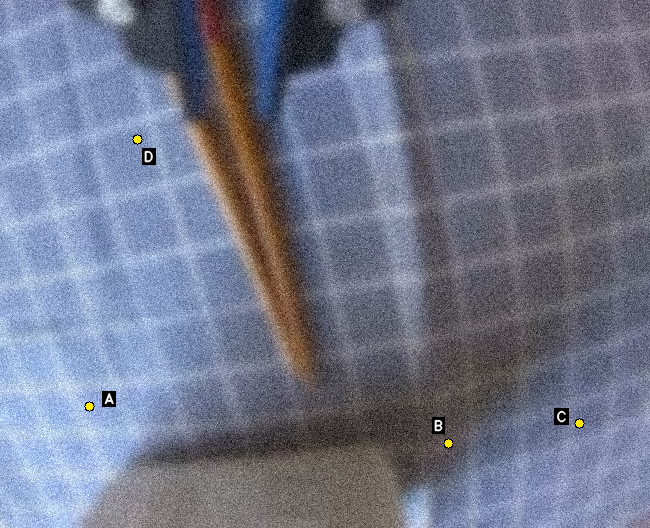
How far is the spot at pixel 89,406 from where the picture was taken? About 21.0cm.
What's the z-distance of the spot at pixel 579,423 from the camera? About 21.8cm.
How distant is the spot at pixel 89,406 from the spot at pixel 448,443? About 17.1cm.
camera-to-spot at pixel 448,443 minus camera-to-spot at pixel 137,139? About 3.9cm.
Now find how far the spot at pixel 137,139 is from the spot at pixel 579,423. About 24.6cm.
